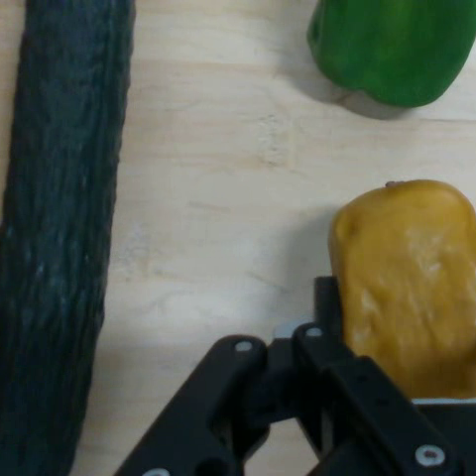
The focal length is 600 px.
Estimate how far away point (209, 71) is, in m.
0.257
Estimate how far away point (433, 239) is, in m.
0.180
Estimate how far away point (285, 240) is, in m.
0.236
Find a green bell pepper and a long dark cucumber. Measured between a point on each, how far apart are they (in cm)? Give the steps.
Green bell pepper: at (396, 45), depth: about 22.6 cm
Long dark cucumber: at (59, 228), depth: about 18.8 cm
Offset across the image: about 13.0 cm
Depth offset = 22.6 - 18.8 = 3.8 cm
Straight-line distance = sqrt(offset across the image^2 + depth offset^2) = sqrt(13.0^2 + 3.8^2) = 13.5 cm
